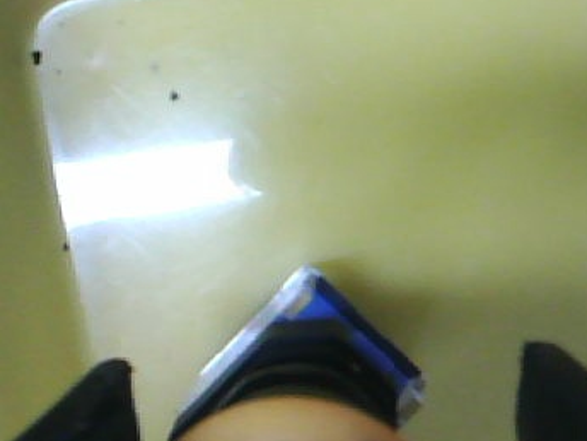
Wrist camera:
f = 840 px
Q: Could you tell me how far apart the point at (191, 311) and the point at (347, 195) really are (inches)?
A: 1.6 inches
Q: What distance separates the point at (222, 70) from the camera (inches)?
A: 6.7 inches
Q: Measure the point at (377, 411) to the point at (267, 158), straight line. Measure in inches.
A: 2.8 inches
Q: Work out which of the point at (377, 411) and the point at (191, 311) is closer to the camera.
A: the point at (377, 411)
Q: Depth estimate for the point at (267, 158), please. Measure in inches.
A: 6.7 inches
Q: Depth-wise, the point at (376, 387) or the point at (400, 24): which comes first?
A: the point at (376, 387)
Q: What is the true 3D distance from the point at (376, 387) to the point at (400, 24) (inches)?
A: 2.9 inches
Q: Quick one: depth of the point at (347, 195) (inches)?
A: 6.7 inches
